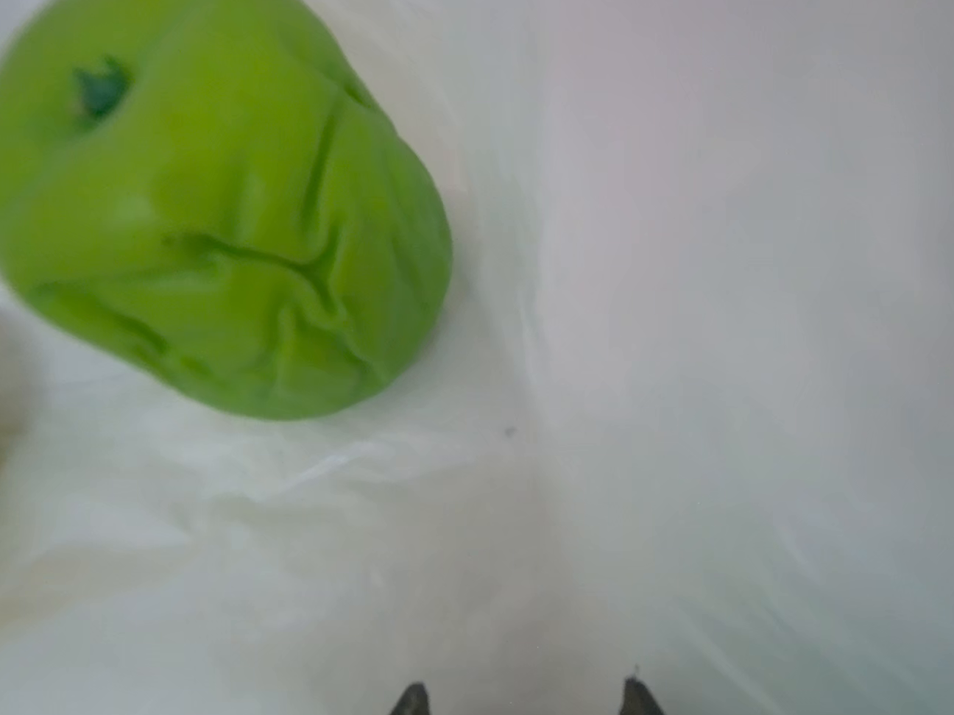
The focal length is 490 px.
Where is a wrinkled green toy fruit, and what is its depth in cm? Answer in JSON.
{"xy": [205, 190], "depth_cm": 7.6}
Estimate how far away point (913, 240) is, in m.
0.139
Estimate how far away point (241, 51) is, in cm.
7.9
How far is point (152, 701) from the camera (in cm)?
10.7
